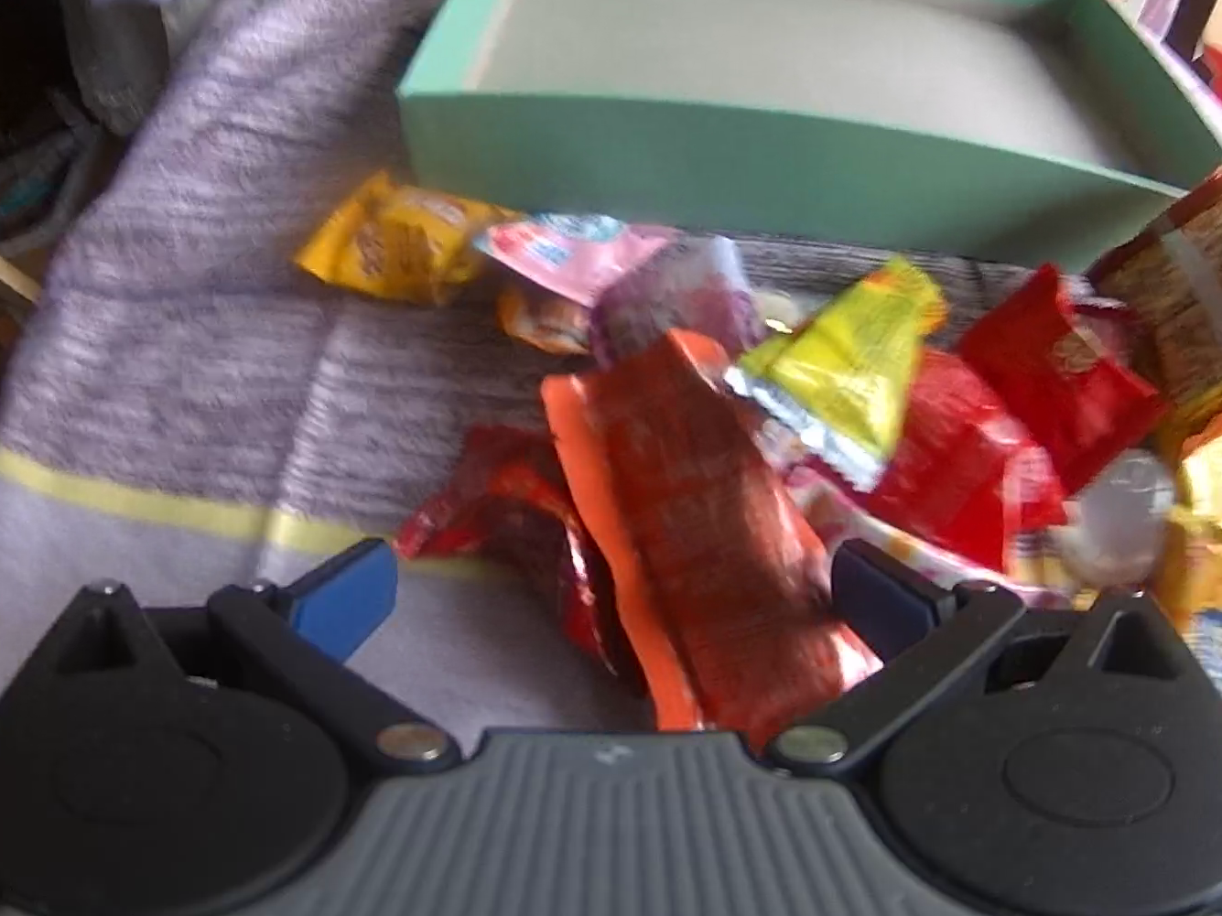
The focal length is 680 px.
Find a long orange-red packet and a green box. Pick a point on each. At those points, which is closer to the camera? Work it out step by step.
Long orange-red packet: at (718, 563), depth ≈ 15.2 cm
Green box: at (646, 55), depth ≈ 30.9 cm
Depths: 15.2 < 30.9
Closer to the camera: long orange-red packet
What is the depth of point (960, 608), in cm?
8.6
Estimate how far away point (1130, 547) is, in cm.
16.9
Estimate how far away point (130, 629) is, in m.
0.070
